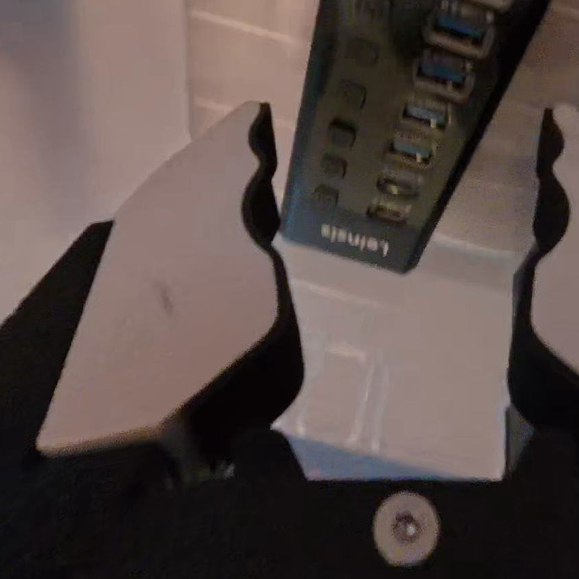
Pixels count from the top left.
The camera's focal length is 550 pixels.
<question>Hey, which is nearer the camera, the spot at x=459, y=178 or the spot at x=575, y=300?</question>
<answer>I'd say the spot at x=575, y=300.</answer>
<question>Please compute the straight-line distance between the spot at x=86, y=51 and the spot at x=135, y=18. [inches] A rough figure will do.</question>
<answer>The distance is about 1 inch.</answer>
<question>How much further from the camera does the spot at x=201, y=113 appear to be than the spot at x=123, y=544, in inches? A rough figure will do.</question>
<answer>Depth difference is 5 inches.</answer>
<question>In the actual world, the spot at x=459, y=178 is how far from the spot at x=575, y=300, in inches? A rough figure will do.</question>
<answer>About 4 inches apart.</answer>
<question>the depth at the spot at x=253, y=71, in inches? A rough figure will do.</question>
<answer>Roughly 7 inches.</answer>
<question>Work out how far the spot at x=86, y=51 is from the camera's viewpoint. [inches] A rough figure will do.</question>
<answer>I'd estimate 7 inches.</answer>
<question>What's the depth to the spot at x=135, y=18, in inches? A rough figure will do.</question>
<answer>Estimated at 7 inches.</answer>
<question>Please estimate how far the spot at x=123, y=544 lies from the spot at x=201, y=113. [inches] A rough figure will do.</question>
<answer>They're about 6 inches apart.</answer>
